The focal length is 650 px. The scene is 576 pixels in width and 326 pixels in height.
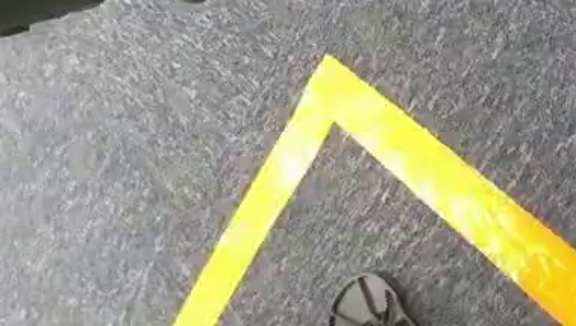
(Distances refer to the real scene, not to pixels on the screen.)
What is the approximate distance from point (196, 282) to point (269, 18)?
315 mm

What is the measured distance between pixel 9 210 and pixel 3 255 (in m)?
0.073

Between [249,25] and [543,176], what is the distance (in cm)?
35.8

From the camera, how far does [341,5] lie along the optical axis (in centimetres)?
64.0

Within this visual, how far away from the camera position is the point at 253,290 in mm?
714

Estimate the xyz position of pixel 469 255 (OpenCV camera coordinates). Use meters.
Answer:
(0.152, 0.076, 0.557)

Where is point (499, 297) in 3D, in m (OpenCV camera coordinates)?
(0.171, 0.108, 0.542)

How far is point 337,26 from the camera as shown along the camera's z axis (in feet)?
2.110

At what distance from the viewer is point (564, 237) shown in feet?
1.670

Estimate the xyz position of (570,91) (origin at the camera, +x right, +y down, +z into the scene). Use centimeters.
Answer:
(22.1, -5.6, 50.4)

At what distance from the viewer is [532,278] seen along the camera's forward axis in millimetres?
525

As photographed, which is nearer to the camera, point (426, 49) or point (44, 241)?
point (426, 49)

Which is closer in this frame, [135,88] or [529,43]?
[529,43]

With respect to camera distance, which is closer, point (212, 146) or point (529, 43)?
point (529, 43)

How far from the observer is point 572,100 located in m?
0.503

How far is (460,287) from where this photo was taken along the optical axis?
56.3 cm

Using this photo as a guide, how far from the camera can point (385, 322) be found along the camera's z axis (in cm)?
59.1

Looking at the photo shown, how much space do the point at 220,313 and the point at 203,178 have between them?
5.97 inches

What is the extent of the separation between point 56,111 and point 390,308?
0.602 meters

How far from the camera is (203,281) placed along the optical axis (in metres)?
0.762

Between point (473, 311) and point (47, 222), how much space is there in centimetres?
65.7
